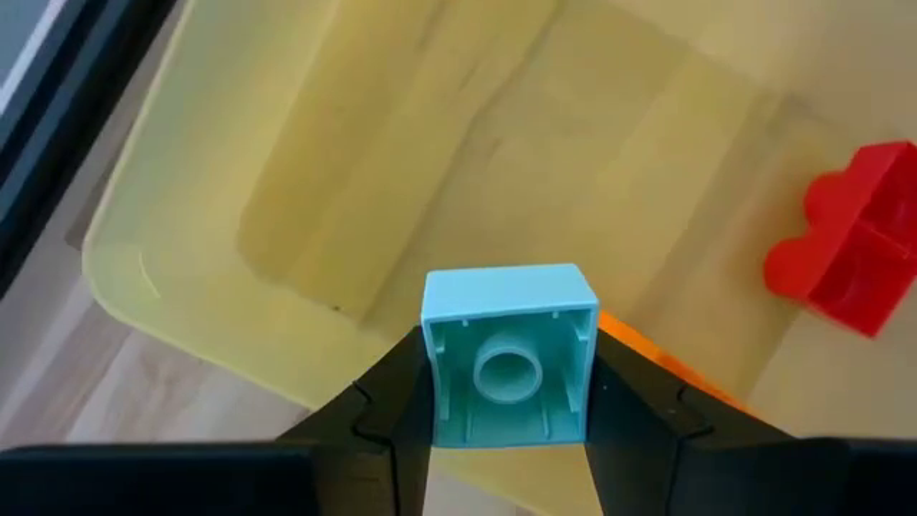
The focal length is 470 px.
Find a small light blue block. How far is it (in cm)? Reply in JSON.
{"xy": [497, 386], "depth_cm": 9.3}
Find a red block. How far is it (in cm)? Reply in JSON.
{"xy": [841, 267], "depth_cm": 16.7}
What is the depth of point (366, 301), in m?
0.203
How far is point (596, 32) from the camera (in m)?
0.192
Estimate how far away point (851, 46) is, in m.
0.192
